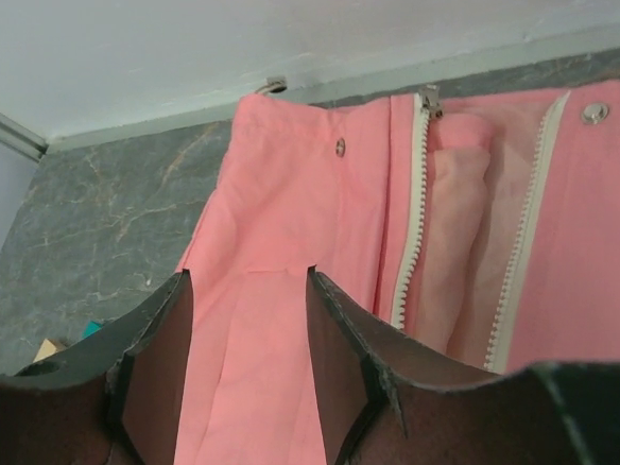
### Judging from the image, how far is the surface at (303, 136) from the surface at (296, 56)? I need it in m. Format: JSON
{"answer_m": 0.087}

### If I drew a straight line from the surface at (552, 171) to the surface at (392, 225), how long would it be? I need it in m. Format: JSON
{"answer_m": 0.077}

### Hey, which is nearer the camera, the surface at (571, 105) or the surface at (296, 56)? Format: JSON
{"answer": "surface at (571, 105)"}

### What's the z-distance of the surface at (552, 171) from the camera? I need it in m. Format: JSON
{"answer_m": 0.229}

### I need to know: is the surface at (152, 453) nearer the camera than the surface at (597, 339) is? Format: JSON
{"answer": true}

